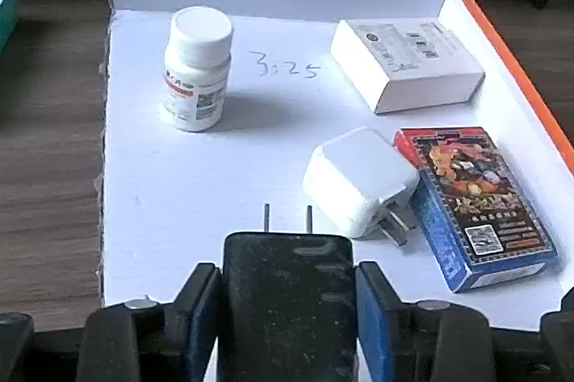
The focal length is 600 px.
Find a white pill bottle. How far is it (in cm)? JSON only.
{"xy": [199, 52], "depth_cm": 27.2}
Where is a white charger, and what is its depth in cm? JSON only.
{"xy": [359, 178], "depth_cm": 27.0}
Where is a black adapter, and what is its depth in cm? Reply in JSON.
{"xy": [288, 308], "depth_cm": 14.1}
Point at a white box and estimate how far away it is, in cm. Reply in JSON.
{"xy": [403, 62], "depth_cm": 34.6}
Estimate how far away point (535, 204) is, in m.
0.315
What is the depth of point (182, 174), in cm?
28.7
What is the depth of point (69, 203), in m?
0.262
